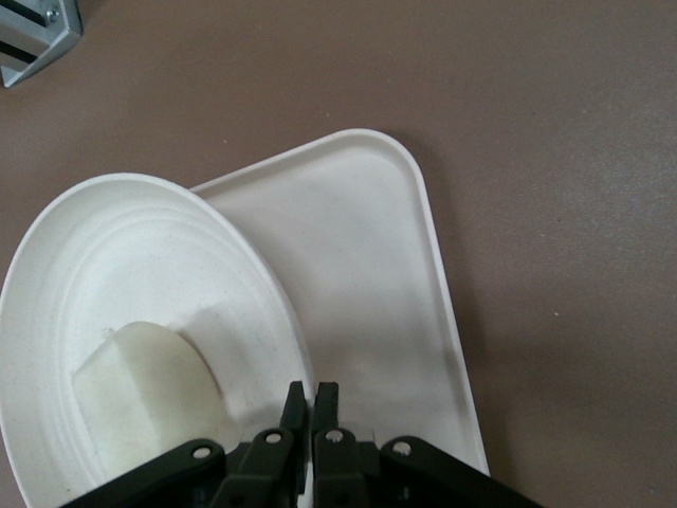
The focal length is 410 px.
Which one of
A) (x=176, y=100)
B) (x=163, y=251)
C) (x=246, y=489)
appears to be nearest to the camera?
(x=246, y=489)

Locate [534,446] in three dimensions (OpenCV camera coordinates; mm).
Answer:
(76, 75, 160)

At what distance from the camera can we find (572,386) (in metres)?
0.155

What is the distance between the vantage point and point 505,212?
6.54 inches

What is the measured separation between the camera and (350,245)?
18.8 cm

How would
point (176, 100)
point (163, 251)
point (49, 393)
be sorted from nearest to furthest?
point (163, 251)
point (49, 393)
point (176, 100)

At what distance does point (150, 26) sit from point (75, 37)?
0.071m

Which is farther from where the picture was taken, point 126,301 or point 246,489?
point 126,301

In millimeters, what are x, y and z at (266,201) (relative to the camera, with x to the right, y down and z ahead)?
(-38, -28, 209)

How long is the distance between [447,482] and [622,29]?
0.168m

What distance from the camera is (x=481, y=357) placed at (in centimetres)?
16.9

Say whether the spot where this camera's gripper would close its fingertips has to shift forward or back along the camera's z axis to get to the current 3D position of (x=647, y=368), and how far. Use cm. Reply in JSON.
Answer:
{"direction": "back", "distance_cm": 1.8}

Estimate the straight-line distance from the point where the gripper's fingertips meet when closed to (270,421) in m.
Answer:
0.023

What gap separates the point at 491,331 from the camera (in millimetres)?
167

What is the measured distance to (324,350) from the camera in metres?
0.194

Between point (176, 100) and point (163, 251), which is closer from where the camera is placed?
point (163, 251)

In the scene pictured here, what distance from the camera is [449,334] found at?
0.566 feet

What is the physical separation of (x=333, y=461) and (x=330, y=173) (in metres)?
0.130

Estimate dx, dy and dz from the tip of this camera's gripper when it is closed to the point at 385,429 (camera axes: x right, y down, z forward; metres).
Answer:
(0.030, 0.016, 0.015)

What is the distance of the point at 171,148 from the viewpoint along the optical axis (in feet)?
0.792

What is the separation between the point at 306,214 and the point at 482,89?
0.312 ft

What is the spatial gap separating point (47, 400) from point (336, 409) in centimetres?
15.9

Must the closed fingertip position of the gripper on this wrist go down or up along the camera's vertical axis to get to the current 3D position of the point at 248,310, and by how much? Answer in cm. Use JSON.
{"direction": "up", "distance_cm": 3.7}

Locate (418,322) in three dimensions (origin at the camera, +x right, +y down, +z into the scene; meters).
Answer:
(0.033, 0.029, 0.176)

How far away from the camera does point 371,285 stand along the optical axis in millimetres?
184

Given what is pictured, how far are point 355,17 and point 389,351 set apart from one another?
157 millimetres
